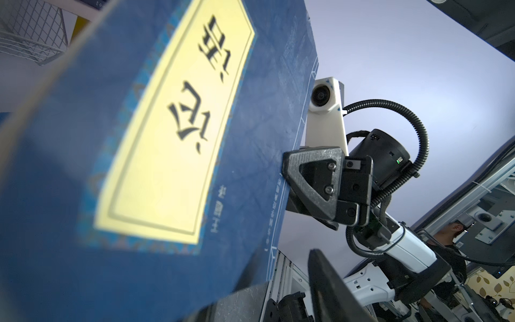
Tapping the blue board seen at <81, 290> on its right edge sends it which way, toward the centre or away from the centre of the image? away from the centre
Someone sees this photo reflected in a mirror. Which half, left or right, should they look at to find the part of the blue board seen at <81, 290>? right
